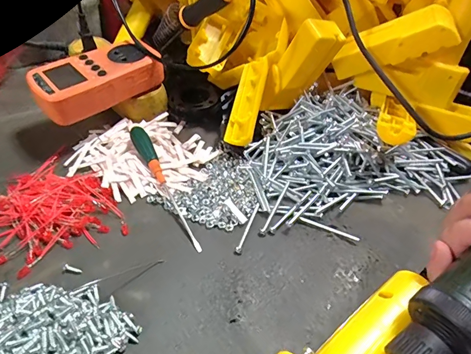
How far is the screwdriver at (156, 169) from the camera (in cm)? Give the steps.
Edge pixels: (133, 125), (197, 252)
Real span parallel to the image plane ≈ 13.0 cm
Apparent span = √((197 - 133)² + (252 - 125)²) = 142 px
Focal length ≈ 350 px
Depth = focal length × real span / apparent span = 350 × 13.0 / 142 = 32.0 cm
